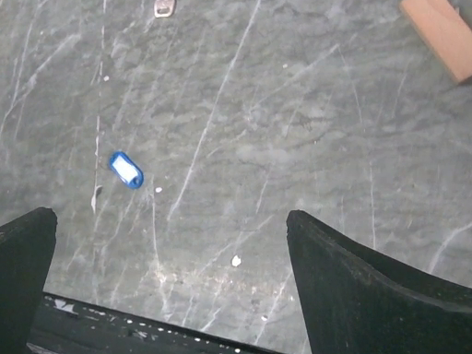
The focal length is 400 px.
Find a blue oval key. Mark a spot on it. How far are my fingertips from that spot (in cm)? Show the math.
Where the fingertips would meet: pixel (168, 217), depth ≈ 14.9 cm
Blue oval key: pixel (123, 168), depth ≈ 43.2 cm
Ahead = object depth − fingertip depth = 43.2 − 14.9 = 28.3 cm
Right of the fingertips ≈ -5.9 cm
Down from the fingertips ≈ -1.7 cm
Total distance = √(ahead² + right² + down²) = √(28.3² + (-5.9)² + (-1.7)²) = 29.0 cm
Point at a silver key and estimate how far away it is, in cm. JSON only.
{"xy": [164, 2], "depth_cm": 41.7}
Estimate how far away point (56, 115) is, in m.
0.488
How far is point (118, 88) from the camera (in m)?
0.444
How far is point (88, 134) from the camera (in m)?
0.462
